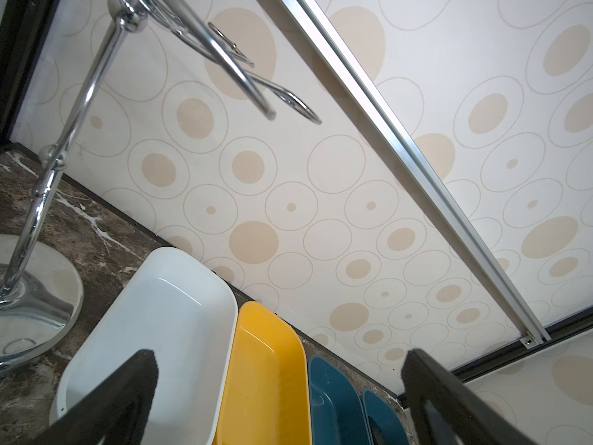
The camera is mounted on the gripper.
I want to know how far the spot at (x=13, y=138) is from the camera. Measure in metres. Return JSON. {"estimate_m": 0.366}
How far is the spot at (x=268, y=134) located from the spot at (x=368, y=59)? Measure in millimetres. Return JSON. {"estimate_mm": 180}
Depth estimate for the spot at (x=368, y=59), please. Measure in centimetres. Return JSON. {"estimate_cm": 37.6}
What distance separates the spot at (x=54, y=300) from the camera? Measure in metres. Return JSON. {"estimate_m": 0.261}
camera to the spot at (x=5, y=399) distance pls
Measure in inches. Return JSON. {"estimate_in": 8.1}
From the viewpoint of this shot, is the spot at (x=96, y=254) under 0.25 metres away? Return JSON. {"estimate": false}
